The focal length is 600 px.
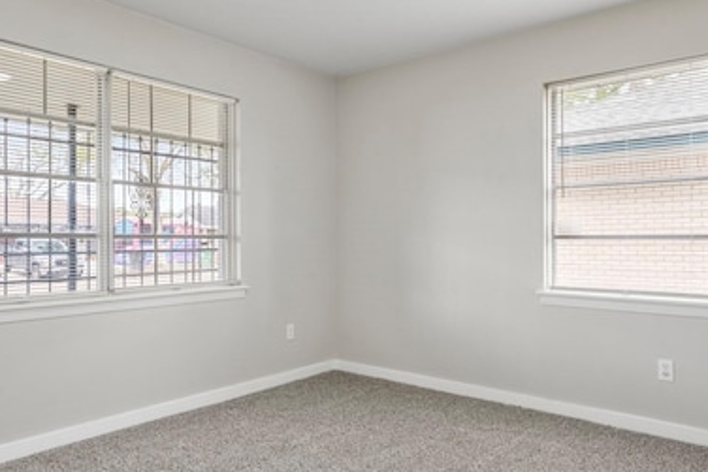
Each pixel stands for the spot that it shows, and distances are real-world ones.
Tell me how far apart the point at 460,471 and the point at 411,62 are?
2.97 meters

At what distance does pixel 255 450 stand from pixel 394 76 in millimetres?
2955

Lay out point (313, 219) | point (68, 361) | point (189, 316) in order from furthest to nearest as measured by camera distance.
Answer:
point (313, 219)
point (189, 316)
point (68, 361)

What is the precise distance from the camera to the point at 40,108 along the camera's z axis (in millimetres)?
3194

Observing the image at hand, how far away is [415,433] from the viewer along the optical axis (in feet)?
11.3

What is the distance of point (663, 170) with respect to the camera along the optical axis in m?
3.50

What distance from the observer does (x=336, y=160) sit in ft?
16.6

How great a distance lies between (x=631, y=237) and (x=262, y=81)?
2714mm

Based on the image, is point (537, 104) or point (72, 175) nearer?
point (72, 175)

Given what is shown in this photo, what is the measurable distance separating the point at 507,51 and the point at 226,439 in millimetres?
3023

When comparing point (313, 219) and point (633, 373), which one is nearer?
point (633, 373)

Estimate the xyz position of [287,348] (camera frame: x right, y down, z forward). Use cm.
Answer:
(-52, 88, 462)

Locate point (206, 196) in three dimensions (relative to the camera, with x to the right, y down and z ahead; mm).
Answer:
(-1022, -271, 4097)

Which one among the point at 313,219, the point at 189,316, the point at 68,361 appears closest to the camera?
the point at 68,361

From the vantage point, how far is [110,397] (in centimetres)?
343

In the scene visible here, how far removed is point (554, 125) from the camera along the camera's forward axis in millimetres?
3912

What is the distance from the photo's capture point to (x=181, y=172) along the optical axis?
3.94m

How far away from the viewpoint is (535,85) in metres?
3.91

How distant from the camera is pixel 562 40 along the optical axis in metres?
3.80

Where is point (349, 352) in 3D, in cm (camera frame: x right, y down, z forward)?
(-4, 98, 499)

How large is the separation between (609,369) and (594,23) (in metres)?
2.09

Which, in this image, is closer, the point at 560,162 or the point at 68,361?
the point at 68,361

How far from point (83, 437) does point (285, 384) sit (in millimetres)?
1582
